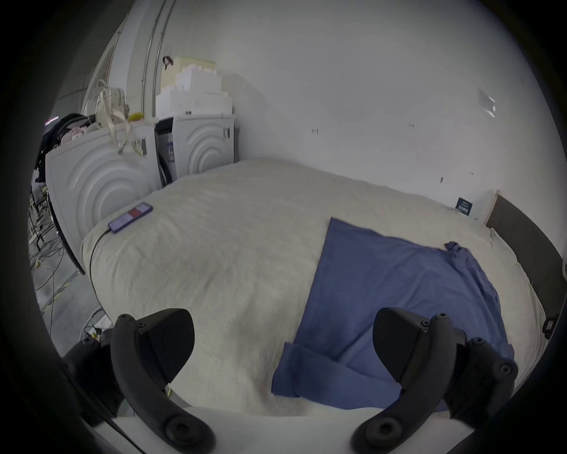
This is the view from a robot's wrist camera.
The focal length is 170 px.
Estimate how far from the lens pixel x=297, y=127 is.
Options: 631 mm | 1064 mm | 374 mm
1064 mm

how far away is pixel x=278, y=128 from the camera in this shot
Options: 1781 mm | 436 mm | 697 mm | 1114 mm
1114 mm

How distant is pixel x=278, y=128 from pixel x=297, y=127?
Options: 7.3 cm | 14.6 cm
14.6 cm

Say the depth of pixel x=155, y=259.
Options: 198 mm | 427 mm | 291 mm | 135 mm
291 mm

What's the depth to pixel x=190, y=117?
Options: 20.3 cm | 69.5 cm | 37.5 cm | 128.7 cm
69.5 cm

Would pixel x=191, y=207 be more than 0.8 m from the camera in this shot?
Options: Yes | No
No

